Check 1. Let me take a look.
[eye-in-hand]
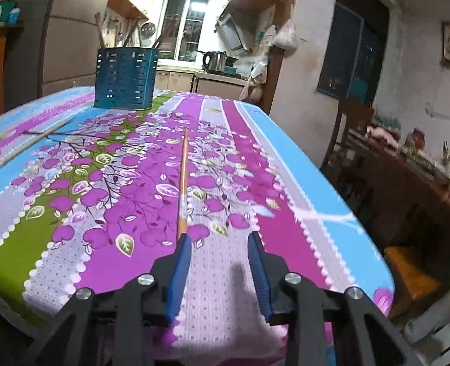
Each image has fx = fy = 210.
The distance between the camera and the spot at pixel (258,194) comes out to 217 mm.
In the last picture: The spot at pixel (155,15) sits 2552 mm from the camera.
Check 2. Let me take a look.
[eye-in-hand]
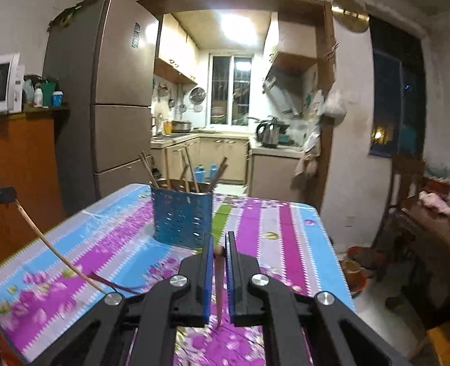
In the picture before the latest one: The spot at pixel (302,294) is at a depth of 66 mm.
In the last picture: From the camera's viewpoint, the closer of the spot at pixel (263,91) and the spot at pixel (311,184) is the spot at pixel (311,184).
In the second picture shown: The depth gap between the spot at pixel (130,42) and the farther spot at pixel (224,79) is 2508 mm.
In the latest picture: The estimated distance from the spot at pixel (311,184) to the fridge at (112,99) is 1591 mm.
